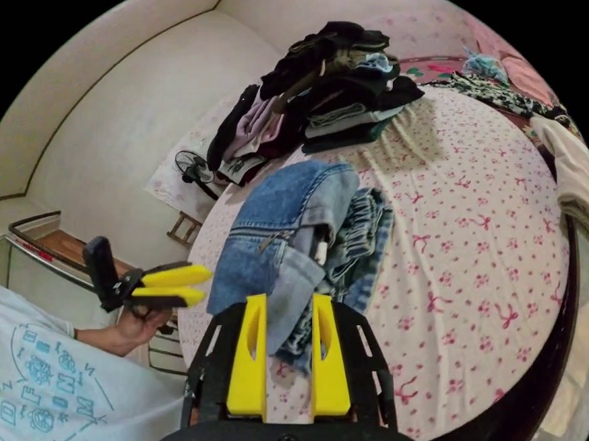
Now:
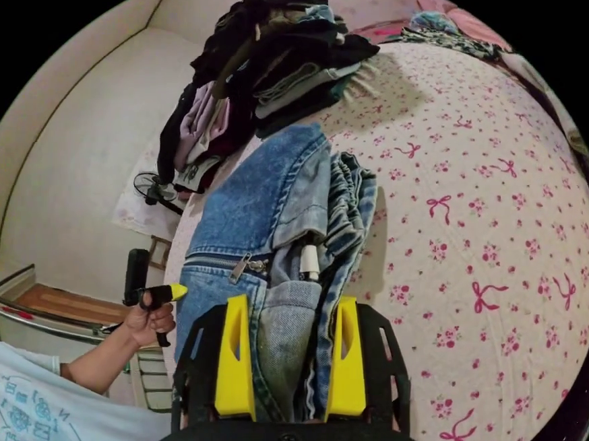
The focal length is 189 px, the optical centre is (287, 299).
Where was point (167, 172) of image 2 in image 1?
[215, 160]
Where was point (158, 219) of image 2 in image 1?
[189, 197]
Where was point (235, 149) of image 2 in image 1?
[280, 155]
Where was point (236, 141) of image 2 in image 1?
[282, 149]
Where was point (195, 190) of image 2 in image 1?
[237, 182]
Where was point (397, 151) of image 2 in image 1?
[406, 196]
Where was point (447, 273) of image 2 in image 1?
[413, 286]
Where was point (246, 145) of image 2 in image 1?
[291, 155]
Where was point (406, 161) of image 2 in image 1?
[409, 204]
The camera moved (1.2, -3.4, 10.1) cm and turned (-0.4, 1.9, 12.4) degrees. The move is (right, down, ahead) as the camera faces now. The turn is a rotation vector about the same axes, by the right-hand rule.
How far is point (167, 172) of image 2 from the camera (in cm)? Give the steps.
Same point in image 1: (215, 160)
Lens distortion: too large to triangulate
Depth by eye ~ 61.4 cm
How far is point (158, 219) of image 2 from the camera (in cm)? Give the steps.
Same point in image 1: (189, 197)
Lens distortion: too large to triangulate
Depth by eye ~ 183.7 cm
